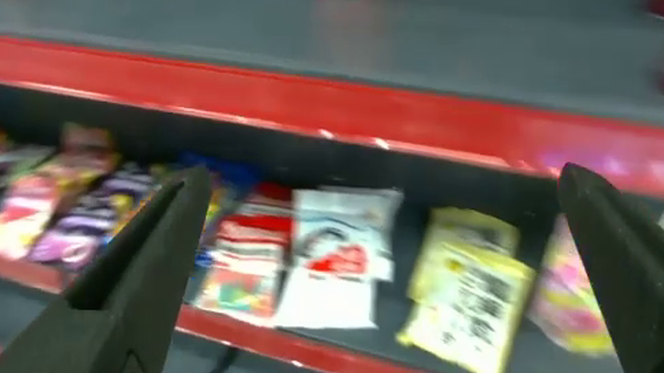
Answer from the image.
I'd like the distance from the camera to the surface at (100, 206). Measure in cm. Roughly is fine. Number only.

82

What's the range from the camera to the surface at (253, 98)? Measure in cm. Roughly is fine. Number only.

32

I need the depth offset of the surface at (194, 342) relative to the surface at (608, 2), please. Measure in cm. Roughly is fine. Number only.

66

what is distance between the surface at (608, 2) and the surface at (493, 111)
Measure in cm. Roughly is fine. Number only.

23

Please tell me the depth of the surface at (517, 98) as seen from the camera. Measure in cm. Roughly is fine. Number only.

27

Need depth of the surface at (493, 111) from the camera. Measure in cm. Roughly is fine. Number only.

28

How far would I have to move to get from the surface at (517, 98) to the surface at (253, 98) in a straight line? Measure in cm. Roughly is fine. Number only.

18

